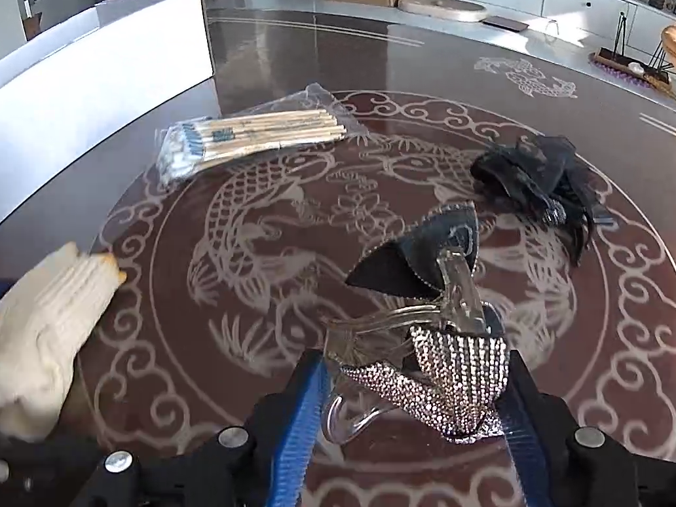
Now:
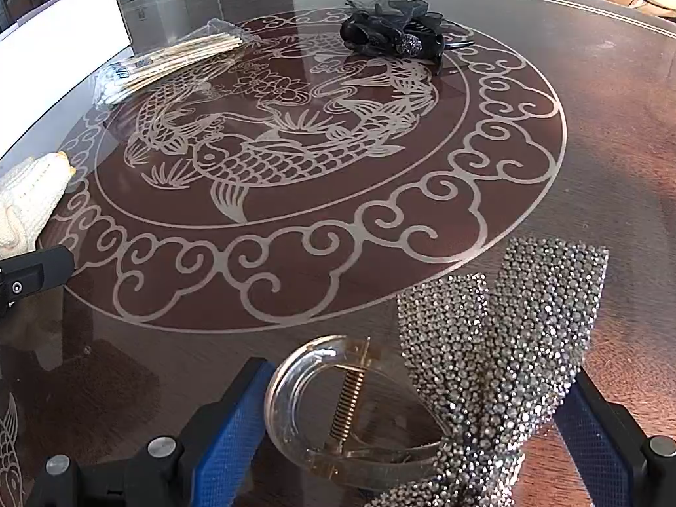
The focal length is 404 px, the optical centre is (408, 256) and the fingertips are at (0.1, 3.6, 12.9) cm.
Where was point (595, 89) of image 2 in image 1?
out of view
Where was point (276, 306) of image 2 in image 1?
out of view
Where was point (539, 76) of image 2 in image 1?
out of view
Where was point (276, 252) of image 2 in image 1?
out of view
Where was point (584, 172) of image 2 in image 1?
out of view
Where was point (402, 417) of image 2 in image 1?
out of view
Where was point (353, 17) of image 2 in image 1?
[492, 157]
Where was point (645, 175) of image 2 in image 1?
out of view
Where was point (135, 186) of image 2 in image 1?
[200, 337]
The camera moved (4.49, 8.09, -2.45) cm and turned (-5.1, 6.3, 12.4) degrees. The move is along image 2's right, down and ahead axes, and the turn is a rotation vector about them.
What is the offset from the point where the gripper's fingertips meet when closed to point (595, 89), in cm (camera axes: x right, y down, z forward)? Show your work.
Match in image 1: out of view, so can't triangulate
Depth by eye ≈ 22.8 cm
Right of the camera ≈ 12.2 cm
Down from the camera ≈ -10.9 cm
Offset = (right, down, depth) - fingertips = (12.2, -10.9, 22.8) - (0.1, 3.6, 12.9) = (12.1, -14.5, 9.9) cm
Is that point where the fingertips would close? no
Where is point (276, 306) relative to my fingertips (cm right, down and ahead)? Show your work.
Match in image 1: out of view, so can't triangulate
Depth by eye ≈ 13.4 cm
Right of the camera ≈ -4.6 cm
Down from the camera ≈ 1.8 cm
Offset = (right, down, depth) - fingertips = (-4.6, 1.8, 13.4) - (0.1, 3.6, 12.9) = (-4.7, -1.8, 0.5) cm
Is that point where the fingertips would close? maybe
